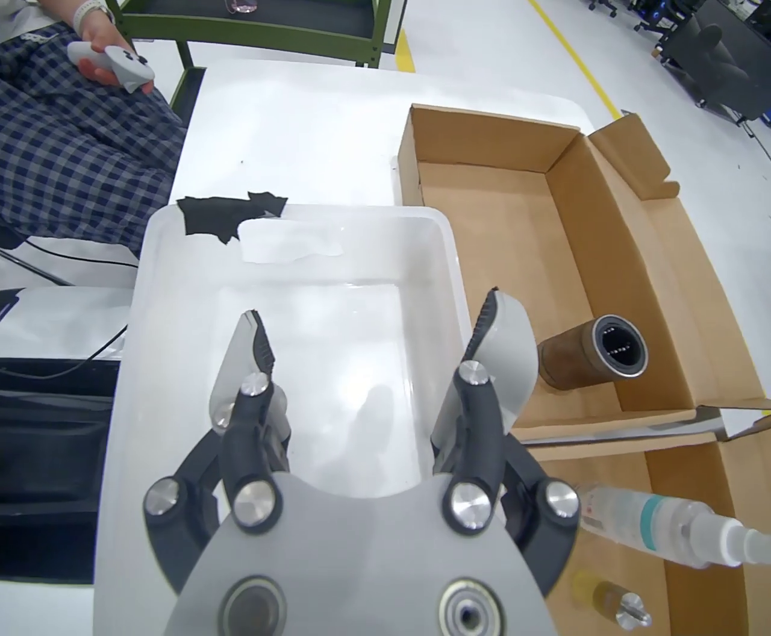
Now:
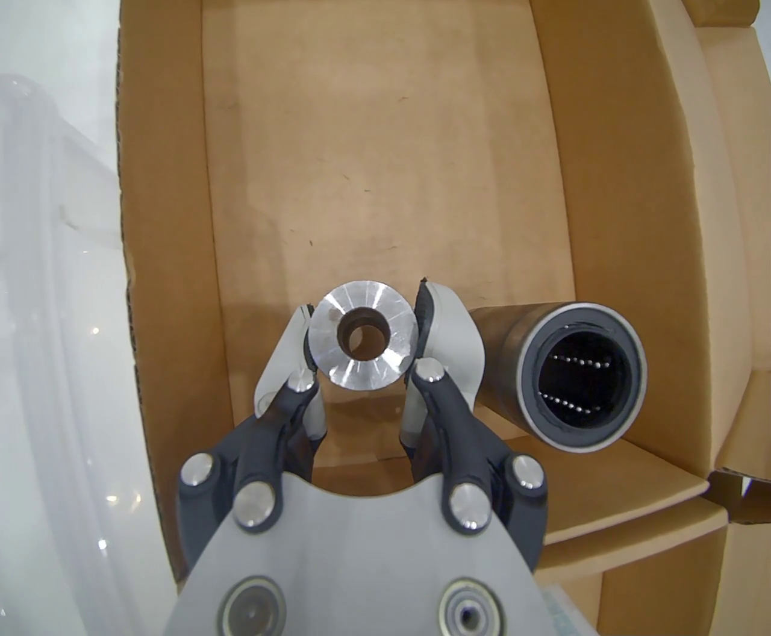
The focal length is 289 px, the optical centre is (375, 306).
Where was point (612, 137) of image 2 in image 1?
[604, 256]
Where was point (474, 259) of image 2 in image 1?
[543, 313]
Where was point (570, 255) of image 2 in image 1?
[592, 315]
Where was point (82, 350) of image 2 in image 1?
[334, 345]
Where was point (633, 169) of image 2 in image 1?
[618, 269]
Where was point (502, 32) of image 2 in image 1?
[540, 208]
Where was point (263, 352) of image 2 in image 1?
hidden
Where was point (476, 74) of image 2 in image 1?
[531, 227]
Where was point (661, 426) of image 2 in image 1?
[664, 393]
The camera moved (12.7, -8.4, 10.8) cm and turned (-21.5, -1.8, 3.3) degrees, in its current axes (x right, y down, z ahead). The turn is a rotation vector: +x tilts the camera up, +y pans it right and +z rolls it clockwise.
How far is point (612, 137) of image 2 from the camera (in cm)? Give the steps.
In image 1: (604, 256)
Lens distortion: too large to triangulate
Depth by eye: about 13.4 cm
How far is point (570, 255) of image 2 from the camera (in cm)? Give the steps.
In image 1: (592, 315)
Lens distortion: too large to triangulate
Depth by eye: about 16.6 cm
